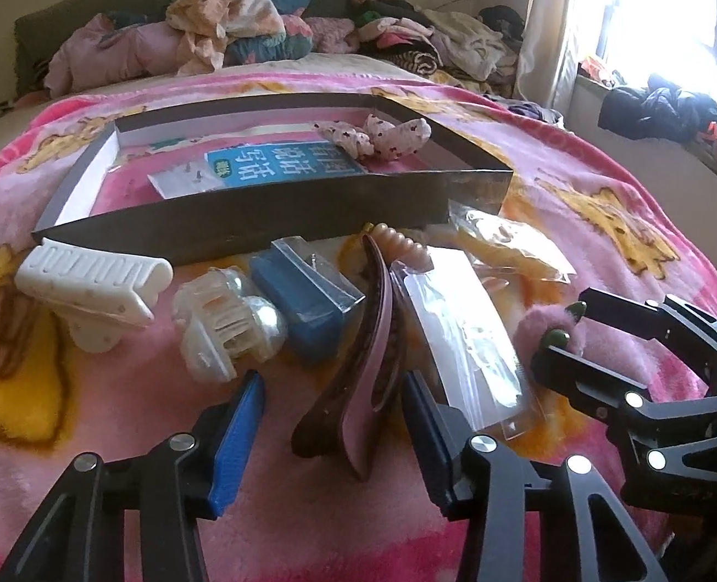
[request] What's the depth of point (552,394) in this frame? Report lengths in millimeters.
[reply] I'd say 135 millimeters.
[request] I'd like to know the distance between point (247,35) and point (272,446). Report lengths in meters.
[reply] 1.232 meters
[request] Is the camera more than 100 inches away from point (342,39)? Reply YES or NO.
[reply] NO
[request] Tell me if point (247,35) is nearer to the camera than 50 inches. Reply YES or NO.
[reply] YES
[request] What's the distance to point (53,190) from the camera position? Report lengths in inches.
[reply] Maybe 7.9 inches.
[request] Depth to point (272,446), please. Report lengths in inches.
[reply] Roughly 4.1 inches.
